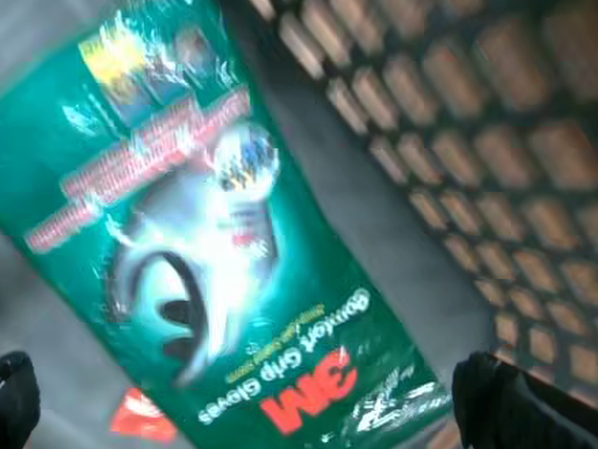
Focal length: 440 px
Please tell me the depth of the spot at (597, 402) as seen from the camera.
25.2 centimetres.
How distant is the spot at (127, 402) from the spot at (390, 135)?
19.6 centimetres.
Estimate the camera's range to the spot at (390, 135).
22.2 centimetres.
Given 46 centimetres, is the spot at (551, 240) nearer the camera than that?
Yes.
